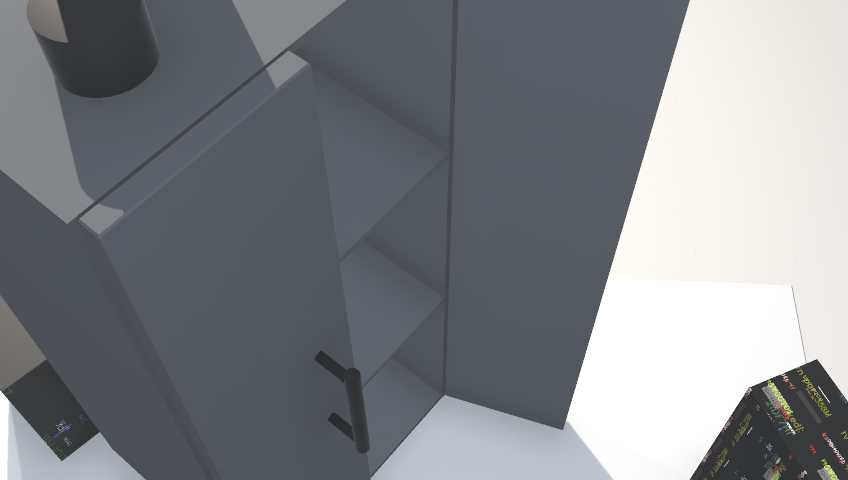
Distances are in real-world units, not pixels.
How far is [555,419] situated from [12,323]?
51.2cm

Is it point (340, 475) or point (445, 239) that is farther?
point (340, 475)

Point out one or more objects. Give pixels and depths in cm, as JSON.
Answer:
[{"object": "box", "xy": [39, 390], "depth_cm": 85.1}]

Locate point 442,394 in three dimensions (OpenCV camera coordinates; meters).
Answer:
(0.019, 0.157, 0.978)

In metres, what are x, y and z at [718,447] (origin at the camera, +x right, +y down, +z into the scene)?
(0.258, 0.182, 0.846)

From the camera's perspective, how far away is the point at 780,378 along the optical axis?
0.762 m

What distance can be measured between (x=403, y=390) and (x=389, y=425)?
40mm

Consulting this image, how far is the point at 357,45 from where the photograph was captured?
2.100 ft

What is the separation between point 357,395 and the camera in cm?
62.2

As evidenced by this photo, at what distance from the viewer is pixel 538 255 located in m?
0.725

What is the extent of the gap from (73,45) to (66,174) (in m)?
0.053

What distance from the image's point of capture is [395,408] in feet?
3.189

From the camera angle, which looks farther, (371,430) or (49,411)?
(371,430)

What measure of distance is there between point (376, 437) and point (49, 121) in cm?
60.3

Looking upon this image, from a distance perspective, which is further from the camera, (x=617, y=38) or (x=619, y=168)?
(x=619, y=168)

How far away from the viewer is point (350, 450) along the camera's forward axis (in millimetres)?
790

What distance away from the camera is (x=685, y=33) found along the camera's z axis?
2.168m

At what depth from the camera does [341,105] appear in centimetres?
68.0
